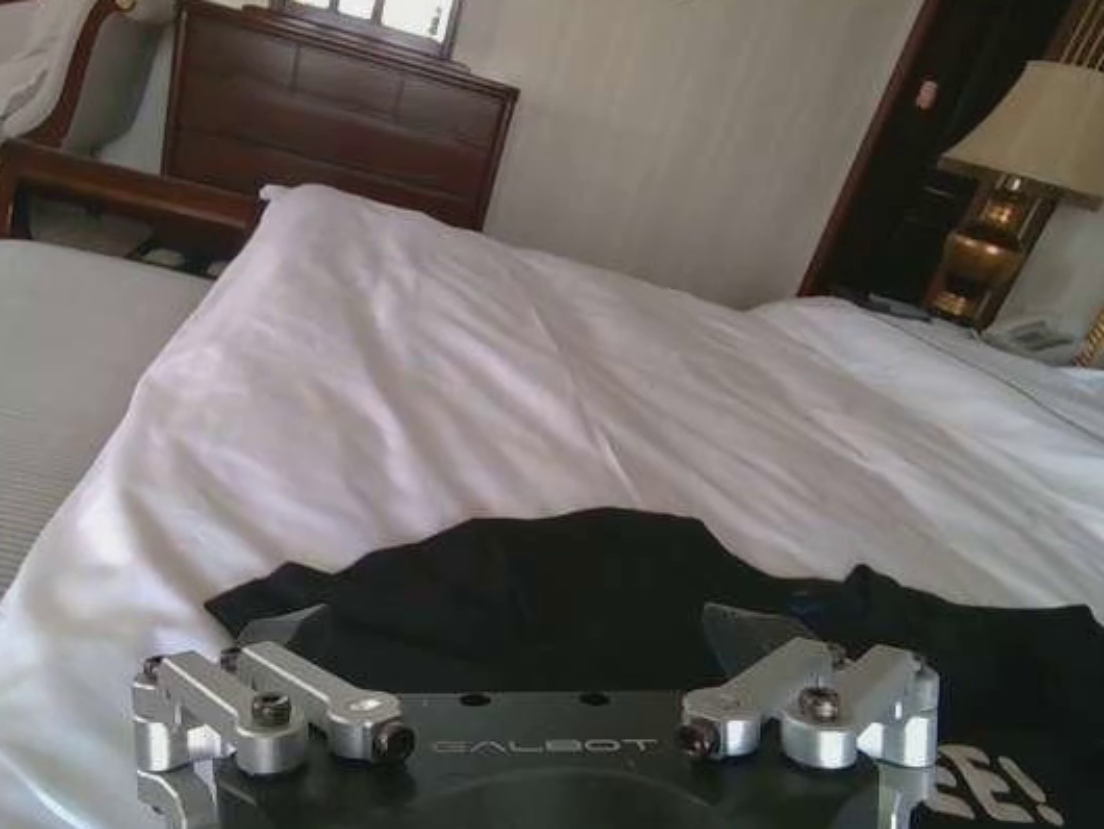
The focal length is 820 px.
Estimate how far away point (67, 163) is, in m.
1.446
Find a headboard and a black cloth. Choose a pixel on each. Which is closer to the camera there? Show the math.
Headboard: pixel (288, 101), depth ≈ 279.7 cm
Black cloth: pixel (584, 600), depth ≈ 52.8 cm
Compare the depths: 52.8 < 279.7
Answer: black cloth
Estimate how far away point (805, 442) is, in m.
0.956
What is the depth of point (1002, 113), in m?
2.264
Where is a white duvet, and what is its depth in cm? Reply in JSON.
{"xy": [390, 375], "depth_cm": 80.0}
